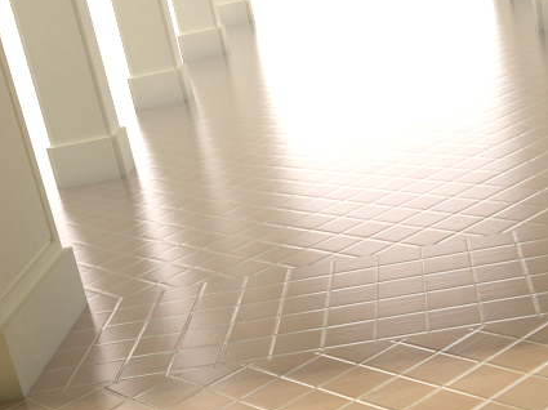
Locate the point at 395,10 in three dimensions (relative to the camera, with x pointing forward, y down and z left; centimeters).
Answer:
(1944, -324, -205)

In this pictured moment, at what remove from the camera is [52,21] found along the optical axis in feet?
36.6

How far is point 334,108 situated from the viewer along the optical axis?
495 inches

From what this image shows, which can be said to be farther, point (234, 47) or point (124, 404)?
point (234, 47)

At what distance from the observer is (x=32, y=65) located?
11.3 metres

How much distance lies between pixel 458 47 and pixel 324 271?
25.9 feet

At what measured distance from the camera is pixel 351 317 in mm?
6572

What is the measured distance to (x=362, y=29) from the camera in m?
18.2

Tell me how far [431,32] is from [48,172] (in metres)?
6.37

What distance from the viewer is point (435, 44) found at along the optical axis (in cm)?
1528

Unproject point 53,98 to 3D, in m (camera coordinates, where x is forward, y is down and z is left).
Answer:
(11.38, -1.04, 2.18)

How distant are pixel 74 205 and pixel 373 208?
3.42 metres

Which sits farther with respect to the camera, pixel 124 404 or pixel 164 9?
pixel 164 9

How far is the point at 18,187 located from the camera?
7.14 meters

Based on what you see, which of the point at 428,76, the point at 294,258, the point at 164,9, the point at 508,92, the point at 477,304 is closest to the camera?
the point at 477,304

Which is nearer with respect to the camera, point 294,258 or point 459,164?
point 294,258

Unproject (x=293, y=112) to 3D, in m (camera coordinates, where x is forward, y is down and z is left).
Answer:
(12.85, -1.02, -0.22)

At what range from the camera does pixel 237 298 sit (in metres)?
7.31

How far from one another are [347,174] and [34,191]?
10.5 ft

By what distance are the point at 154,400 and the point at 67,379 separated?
0.79 meters

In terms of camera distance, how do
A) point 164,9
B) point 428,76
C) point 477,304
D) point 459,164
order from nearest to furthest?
point 477,304 < point 459,164 < point 428,76 < point 164,9

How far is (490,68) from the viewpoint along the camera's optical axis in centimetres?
1287

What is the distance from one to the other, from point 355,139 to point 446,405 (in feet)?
19.3
